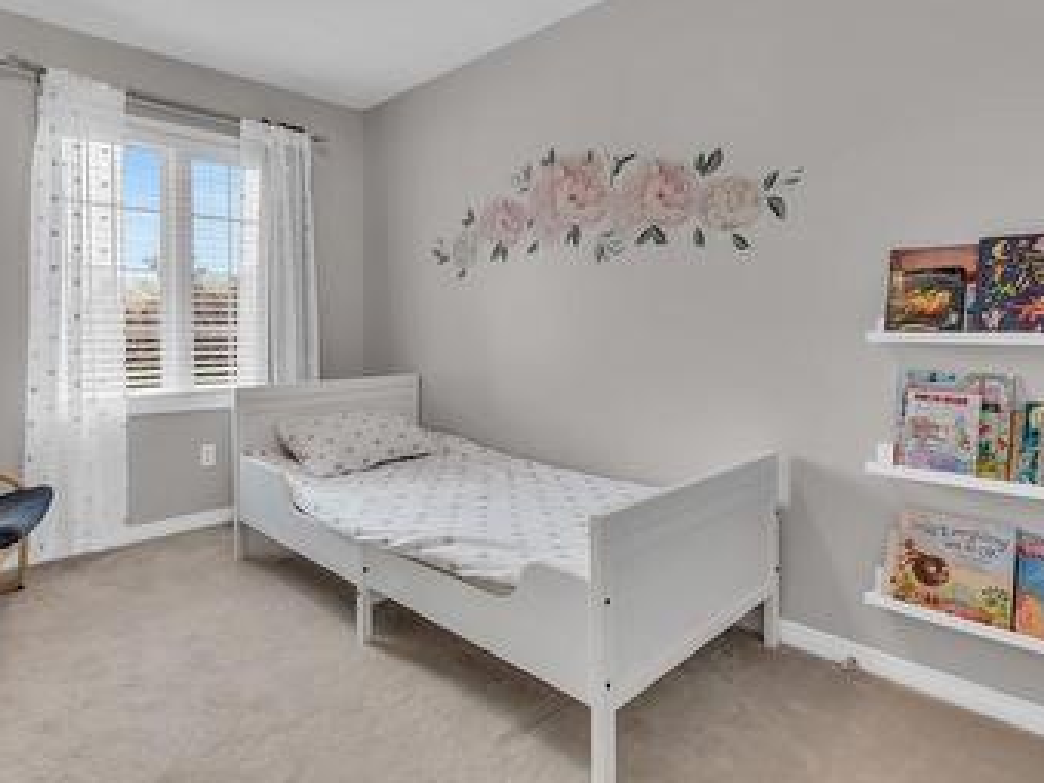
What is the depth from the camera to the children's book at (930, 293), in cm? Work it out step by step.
Edge pixels: (886, 284), (975, 284)
Physical size across the line of sight ≈ 25.7 cm
Size in the image = 975 - 886 = 89 px
Focal length ≈ 650 px
Depth = focal length * physical size / size in the image = 650 * 25.7 / 89 = 187.7 cm
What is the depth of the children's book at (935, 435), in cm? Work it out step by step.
Edge pixels: (939, 385), (939, 472)
Physical size across the line of sight ≈ 24.4 cm
Size in the image = 472 - 385 = 87 px
Depth = focal length * physical size / size in the image = 650 * 24.4 / 87 = 182.3 cm
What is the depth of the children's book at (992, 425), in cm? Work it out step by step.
Edge pixels: (991, 372), (1003, 479)
Physical size across the line of sight ≈ 29.5 cm
Size in the image = sqrt((1003 - 991)^2 + (479 - 372)^2) = 108 px
Depth = focal length * physical size / size in the image = 650 * 29.5 / 108 = 177.5 cm
